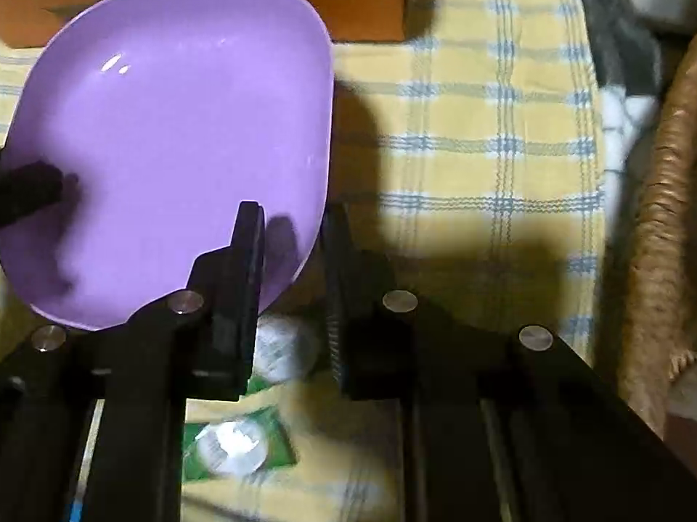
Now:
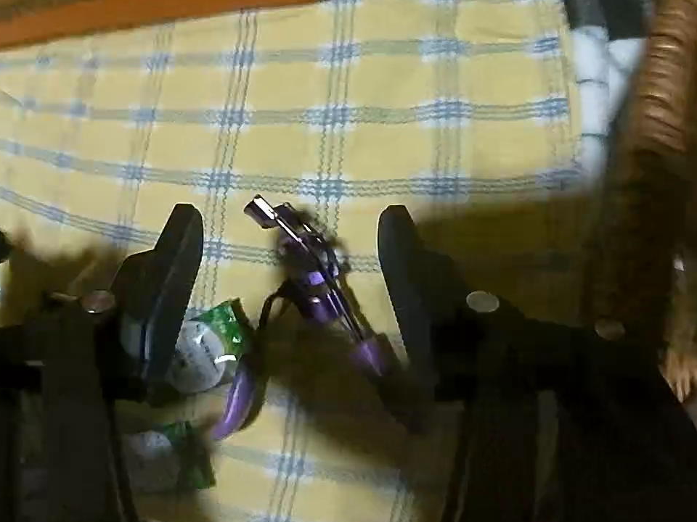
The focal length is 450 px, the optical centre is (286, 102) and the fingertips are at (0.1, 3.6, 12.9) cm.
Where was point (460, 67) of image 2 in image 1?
[515, 111]
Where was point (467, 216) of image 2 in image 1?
[518, 229]
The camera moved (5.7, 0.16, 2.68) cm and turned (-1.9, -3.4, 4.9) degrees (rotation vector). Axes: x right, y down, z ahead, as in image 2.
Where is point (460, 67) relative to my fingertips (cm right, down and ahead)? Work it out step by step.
Same point in image 1: (515, 111)
Lens distortion: too large to triangulate
Depth by eye ≈ 17.2 cm
Right of the camera ≈ 7.1 cm
Down from the camera ≈ -1.4 cm
From the fingertips = (right, down, depth) - fingertips = (7.1, -1.4, 17.2) - (0.1, 3.6, 12.9) = (7.0, -5.0, 4.3) cm
If I closed now, would that point be between the fingertips? no
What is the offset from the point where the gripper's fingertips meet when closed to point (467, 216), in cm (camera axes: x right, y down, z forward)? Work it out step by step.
Same point in image 1: (518, 229)
Lens distortion: too large to triangulate
Depth by eye ≈ 15.0 cm
Right of the camera ≈ 6.6 cm
Down from the camera ≈ 4.1 cm
From the fingertips = (right, down, depth) - fingertips = (6.6, 4.1, 15.0) - (0.1, 3.6, 12.9) = (6.5, 0.5, 2.1) cm
If I closed now, would that point be between the fingertips? no
